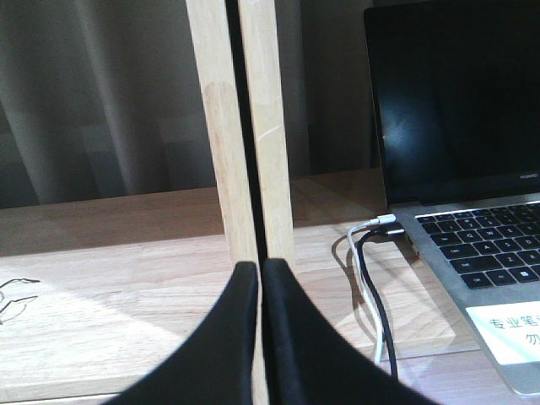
> Need to know if the point at (x=56, y=330) is further from the camera than the point at (x=185, y=56).
nope
> what is distance of the point at (x=286, y=56) to the camera
In centimeters, please.
around 55.5 centimetres
> What's the distance to the point at (x=394, y=140) from the camera position, in centimeters?
around 44.7 centimetres
> What is the depth value of the point at (x=25, y=262), in centimeters?
around 44.9 centimetres
> What's the distance from my viewpoint to the point at (x=159, y=65), in centimeters?
around 58.3 centimetres
> Depth of the point at (x=175, y=27) from the viewer, in centimeters?
around 56.4 centimetres
